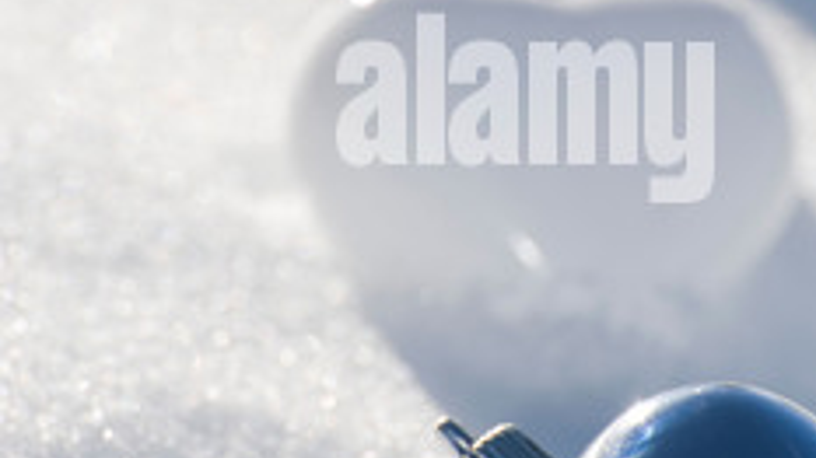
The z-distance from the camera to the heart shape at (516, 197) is 46 centimetres.
